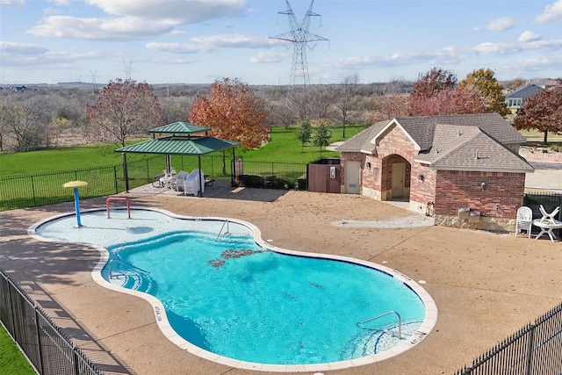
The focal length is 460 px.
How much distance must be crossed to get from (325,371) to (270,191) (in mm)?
20076

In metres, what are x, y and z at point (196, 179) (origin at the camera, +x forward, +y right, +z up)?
(29.00, -5.37, 0.50)

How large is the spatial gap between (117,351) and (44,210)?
17.1 meters

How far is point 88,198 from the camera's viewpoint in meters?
28.3

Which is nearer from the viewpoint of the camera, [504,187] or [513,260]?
[513,260]

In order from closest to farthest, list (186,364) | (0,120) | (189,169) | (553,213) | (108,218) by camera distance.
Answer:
(186,364)
(553,213)
(108,218)
(189,169)
(0,120)

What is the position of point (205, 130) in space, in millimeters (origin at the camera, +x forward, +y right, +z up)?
(29578, -4910, 3689)

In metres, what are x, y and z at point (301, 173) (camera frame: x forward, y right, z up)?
(36.28, 1.64, 1.11)

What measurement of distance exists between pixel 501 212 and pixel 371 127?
36.4 feet

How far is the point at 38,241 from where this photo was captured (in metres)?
19.8

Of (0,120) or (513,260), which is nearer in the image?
(513,260)

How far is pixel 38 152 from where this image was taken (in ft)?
173

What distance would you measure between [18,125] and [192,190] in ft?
124

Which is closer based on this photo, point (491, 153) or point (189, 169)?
point (491, 153)

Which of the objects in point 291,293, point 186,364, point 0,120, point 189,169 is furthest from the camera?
point 0,120

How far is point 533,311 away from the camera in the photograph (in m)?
13.0

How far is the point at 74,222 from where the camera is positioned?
2345cm

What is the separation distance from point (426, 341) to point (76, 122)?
78.3 metres

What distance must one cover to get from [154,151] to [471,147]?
1790cm

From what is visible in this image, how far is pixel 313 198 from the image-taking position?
27875 mm

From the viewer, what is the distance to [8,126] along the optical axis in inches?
2174

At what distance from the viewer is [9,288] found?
38.2 feet

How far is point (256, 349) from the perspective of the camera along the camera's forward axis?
12.1 metres
